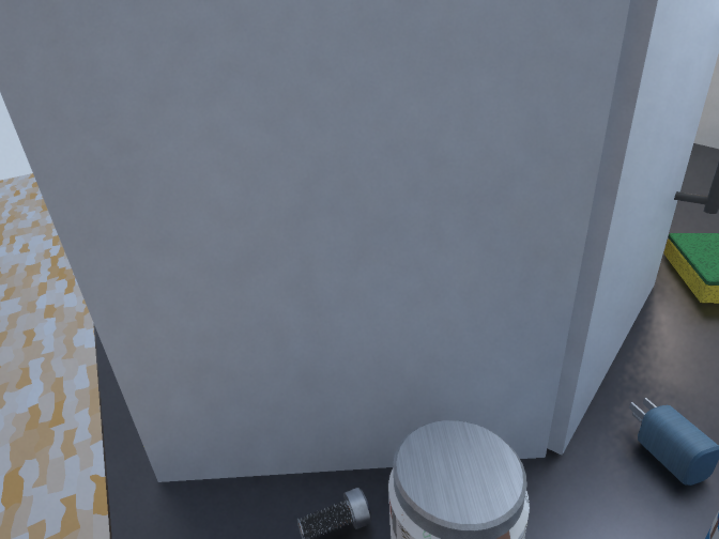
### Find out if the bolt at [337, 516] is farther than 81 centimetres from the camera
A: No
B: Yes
A

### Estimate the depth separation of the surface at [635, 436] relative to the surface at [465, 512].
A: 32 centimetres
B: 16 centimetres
B

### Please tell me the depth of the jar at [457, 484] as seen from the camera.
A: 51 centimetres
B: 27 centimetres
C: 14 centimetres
B

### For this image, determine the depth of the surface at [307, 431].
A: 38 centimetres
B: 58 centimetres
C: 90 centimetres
A

